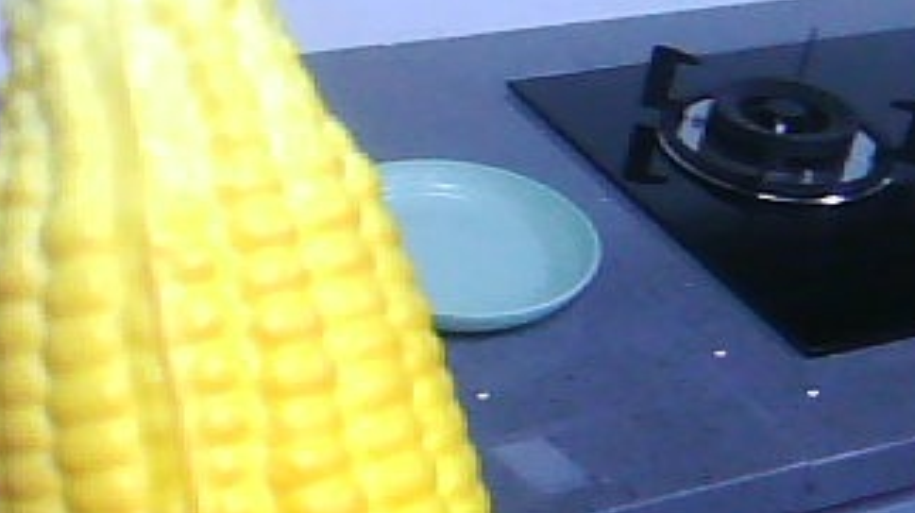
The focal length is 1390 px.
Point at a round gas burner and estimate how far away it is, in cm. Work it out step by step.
Location: (766, 137)
Opposite edges: (661, 140), (876, 140)
Apparent size = 876 − 661 = 215 px
True size ≈ 16.2 cm
Distance from the camera = focal length × true size / apparent size = 1390 × 16.2 / 215 = 104.7 cm
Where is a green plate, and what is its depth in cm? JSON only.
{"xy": [502, 247], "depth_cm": 94.7}
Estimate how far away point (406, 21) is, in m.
1.21
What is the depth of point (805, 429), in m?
0.82
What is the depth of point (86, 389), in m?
0.11
